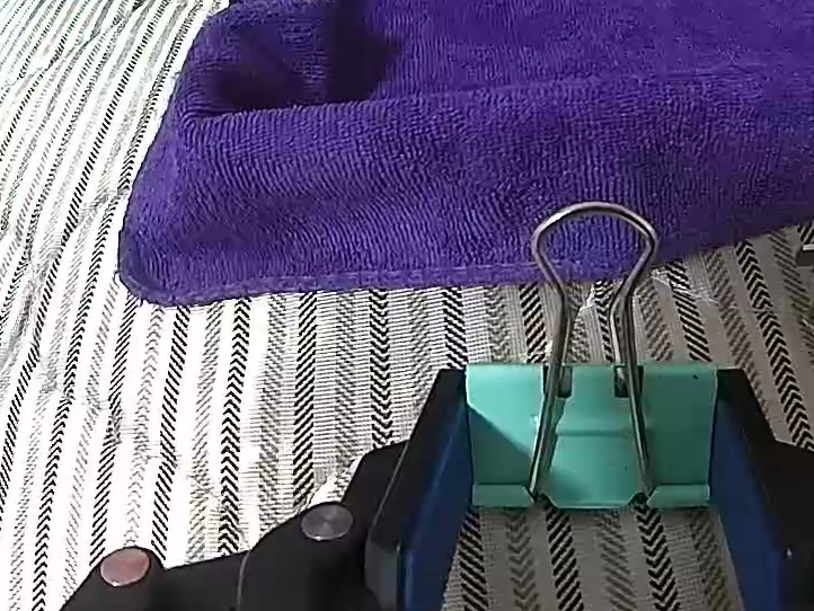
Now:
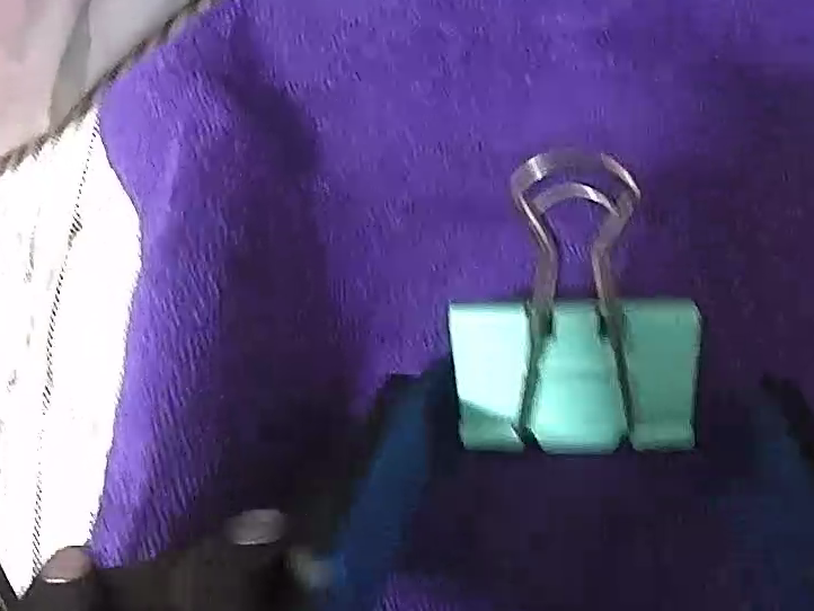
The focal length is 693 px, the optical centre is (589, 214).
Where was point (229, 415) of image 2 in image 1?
out of view
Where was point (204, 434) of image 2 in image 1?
out of view
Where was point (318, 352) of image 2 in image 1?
out of view
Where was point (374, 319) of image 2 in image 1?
out of view
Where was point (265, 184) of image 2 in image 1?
out of view
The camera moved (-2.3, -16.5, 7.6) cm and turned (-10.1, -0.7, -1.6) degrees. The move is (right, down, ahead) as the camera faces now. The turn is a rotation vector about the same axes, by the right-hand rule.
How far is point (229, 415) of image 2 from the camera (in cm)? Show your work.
Same point in image 1: out of view, so can't triangulate
Estimated depth ≈ 10.6 cm
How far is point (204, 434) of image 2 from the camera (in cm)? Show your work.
Same point in image 1: out of view, so can't triangulate
Estimated depth ≈ 9.9 cm
